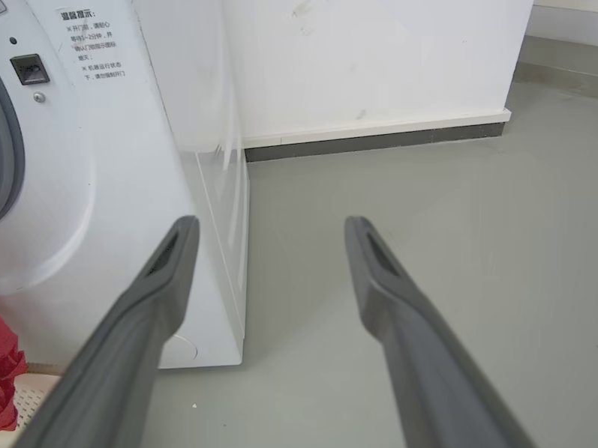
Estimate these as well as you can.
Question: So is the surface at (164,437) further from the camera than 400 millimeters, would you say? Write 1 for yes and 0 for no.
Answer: 1

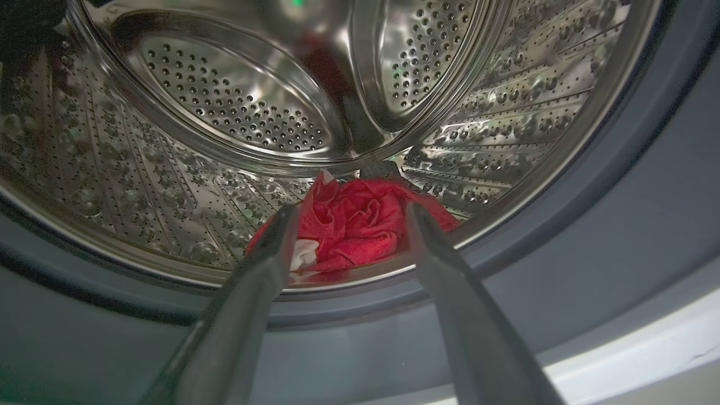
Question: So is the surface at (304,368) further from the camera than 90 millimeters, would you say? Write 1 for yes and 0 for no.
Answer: 1

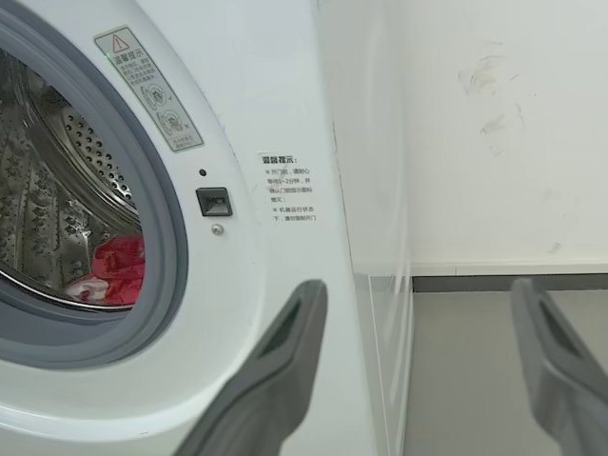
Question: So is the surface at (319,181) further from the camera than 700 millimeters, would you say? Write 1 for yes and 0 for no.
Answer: 0

